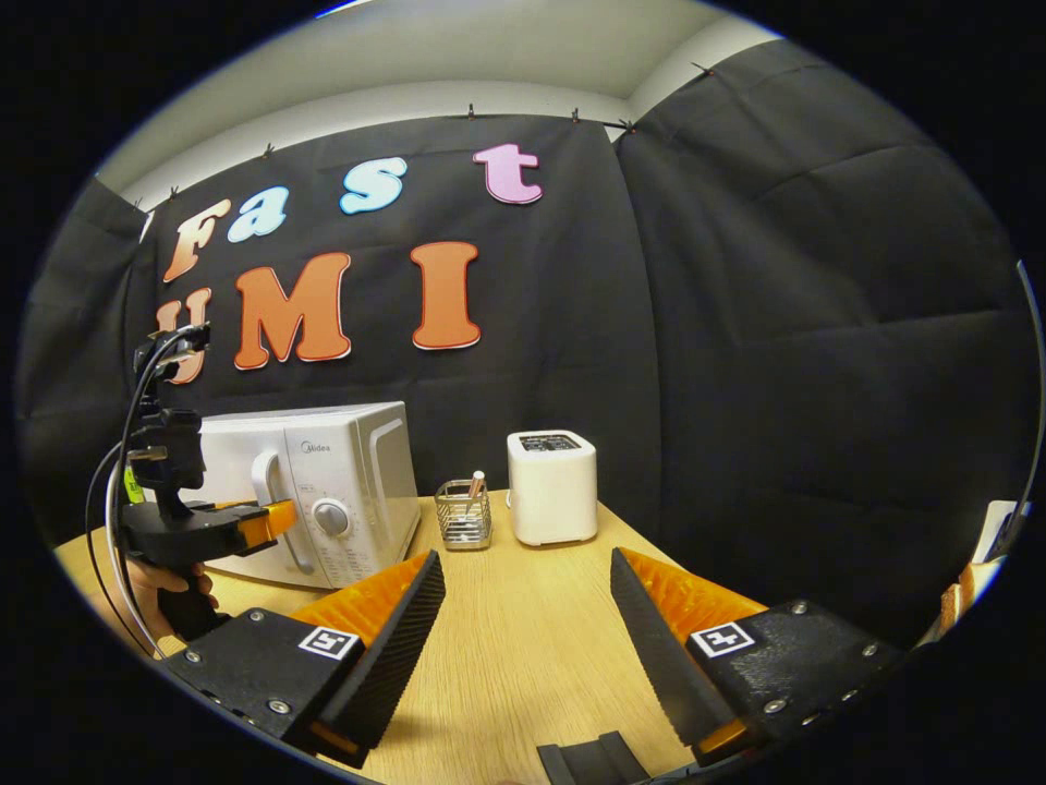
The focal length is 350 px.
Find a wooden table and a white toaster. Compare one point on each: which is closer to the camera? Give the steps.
Wooden table: at (522, 654), depth ≈ 23.6 cm
White toaster: at (551, 485), depth ≈ 44.0 cm
Depths: 23.6 < 44.0
Answer: wooden table
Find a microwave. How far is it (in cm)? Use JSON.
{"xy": [348, 480], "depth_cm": 30.8}
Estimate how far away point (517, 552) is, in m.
0.449
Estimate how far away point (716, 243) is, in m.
0.638
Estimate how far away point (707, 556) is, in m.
0.655
